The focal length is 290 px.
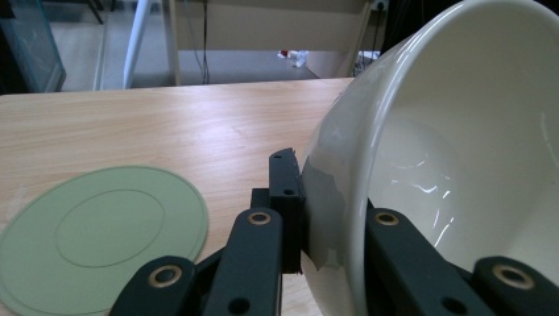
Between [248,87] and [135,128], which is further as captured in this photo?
[248,87]

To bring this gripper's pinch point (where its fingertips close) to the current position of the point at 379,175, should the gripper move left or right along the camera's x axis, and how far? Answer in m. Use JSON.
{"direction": "right", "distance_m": 0.043}

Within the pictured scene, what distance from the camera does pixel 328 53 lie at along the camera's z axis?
2150 millimetres

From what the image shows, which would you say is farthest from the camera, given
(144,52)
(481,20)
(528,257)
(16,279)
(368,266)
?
(144,52)

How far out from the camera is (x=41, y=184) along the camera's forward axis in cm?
27.5

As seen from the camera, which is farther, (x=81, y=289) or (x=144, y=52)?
(x=144, y=52)

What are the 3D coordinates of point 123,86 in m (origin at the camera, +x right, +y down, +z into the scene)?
(-0.936, -0.432, 1.704)

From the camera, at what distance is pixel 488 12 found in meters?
0.090

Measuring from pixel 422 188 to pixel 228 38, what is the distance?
5.182ft

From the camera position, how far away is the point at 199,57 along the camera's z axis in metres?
1.597

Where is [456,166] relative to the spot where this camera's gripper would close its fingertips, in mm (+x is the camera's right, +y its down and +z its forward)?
(91, -3, 49)

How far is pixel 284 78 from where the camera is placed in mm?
2200

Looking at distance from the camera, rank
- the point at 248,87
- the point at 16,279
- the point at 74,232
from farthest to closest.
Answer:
1. the point at 248,87
2. the point at 74,232
3. the point at 16,279

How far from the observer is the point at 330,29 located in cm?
175.2

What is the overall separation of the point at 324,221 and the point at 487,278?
35mm

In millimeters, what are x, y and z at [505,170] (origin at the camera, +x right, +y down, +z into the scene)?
(123, 7, 155)

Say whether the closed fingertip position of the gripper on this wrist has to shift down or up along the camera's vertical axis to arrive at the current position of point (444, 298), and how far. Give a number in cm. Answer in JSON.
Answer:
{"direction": "down", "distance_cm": 1.6}

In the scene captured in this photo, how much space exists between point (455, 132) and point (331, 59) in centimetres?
217.2

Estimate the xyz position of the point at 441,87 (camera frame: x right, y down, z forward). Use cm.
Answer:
(7.8, -3.4, 13.7)

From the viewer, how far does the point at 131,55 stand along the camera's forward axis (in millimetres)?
1558

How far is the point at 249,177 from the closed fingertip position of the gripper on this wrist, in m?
0.217

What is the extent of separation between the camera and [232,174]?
32.4cm

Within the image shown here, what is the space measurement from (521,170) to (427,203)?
0.160 ft

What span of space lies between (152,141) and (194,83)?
4.688 ft

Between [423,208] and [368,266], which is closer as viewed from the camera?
[368,266]

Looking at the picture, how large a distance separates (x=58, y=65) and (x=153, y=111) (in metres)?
1.574

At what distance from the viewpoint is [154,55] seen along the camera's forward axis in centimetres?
211.4
